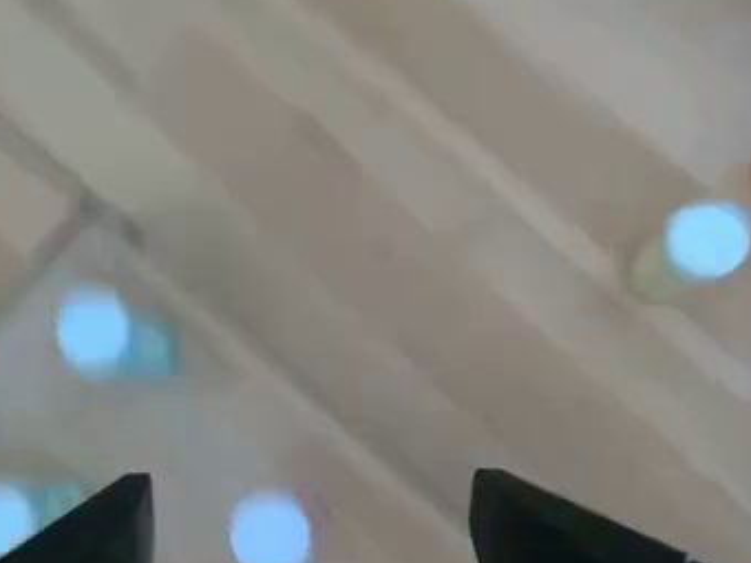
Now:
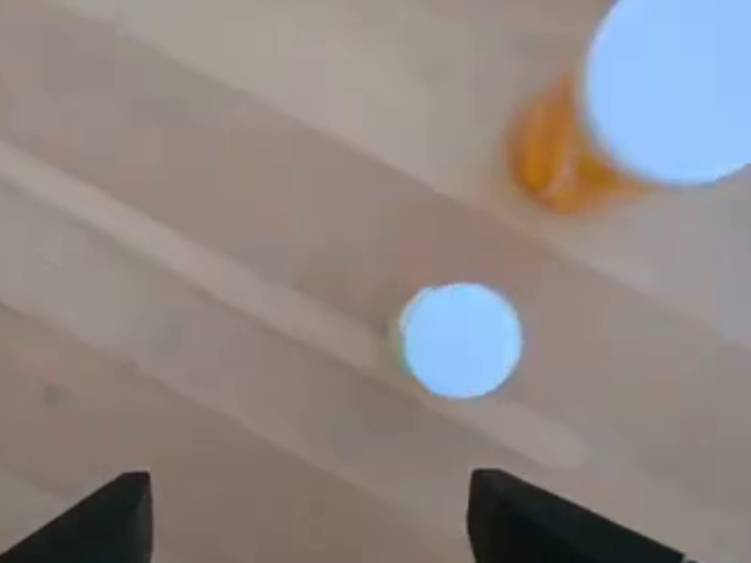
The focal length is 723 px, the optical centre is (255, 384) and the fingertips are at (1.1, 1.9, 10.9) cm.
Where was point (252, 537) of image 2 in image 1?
[488, 382]
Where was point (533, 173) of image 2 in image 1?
out of view
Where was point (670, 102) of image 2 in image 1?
out of view
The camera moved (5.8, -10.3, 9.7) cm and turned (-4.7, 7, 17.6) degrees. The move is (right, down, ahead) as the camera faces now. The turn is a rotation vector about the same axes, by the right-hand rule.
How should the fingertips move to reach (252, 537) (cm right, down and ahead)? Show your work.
Match in image 1: (488, 382)
Lens distortion: small
Without the rotation = (488, 382) rotated by (4.7, -7, -17.6) degrees = (376, 269)
Shift in y = 269 − 537 = -268 px
Pixels from centre = 269 − 384 = -115 px
Depth = (focal length × move down − pixels from centre × move ahead) ÷ shift = (723 × (-10.3) − (-115) × 9.7) ÷ (-268) = (-7446.9 − (-1115.5)) ÷ (-268) = -6331.4 ÷ (-268) = 23.6 cm
Right of the camera = (x − centre x) × depth ÷ focal length = (252 − 255) × 23.6 ÷ 723 = -0.1 cm
Down from the camera = (y − centre y) × depth ÷ focal length = (537 − 384) × 23.6 ÷ 723 = 5.0 cm
From the fingertips = (right, down, depth) − fingertips = (-0.1, 5.0, 23.6) − (1.1, 1.9, 10.9) = (-1.2, 3.1, 12.7) cm
Between the fingers? no
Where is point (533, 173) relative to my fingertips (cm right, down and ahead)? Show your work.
Match in image 1: out of view, so can't triangulate
Depth by eye ≈ 21.3 cm
Right of the camera = (x − centre x) × depth ÷ focal length = (533 − 255) × 21.3 ÷ 723 = 8.2 cm
Down from the camera = (y − centre y) × depth ÷ focal length = (173 − 384) × 21.3 ÷ 723 = -6.2 cm
From the fingertips = (right, down, depth) − fingertips = (8.2, -6.2, 21.3) − (1.1, 1.9, 10.9) = (7.1, -8.1, 10.4) cm
Between the fingers? no
